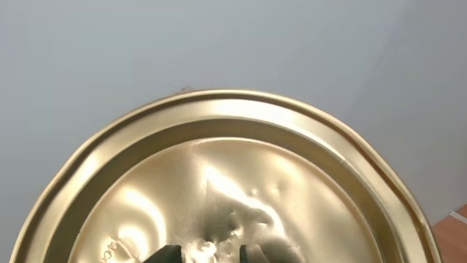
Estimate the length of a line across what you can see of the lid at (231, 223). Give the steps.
Actual size ≈ 16.4 cm
Endpoints: (38, 200), (436, 248)
Size in pixels = √((436 − 38)² + (248 − 200)²) = 401 px
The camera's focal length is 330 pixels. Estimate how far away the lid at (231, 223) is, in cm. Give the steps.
Depth = focal length × actual size ÷ size in pixels = 330 × 16.4 ÷ 401 = 13.5 cm
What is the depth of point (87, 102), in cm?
35.5
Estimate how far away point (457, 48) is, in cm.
51.2
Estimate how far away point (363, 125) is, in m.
0.503
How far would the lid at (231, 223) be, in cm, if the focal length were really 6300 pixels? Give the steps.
Depth = focal length × actual size ÷ size in pixels = 6300 × 16.4 ÷ 401 = 257.7 cm
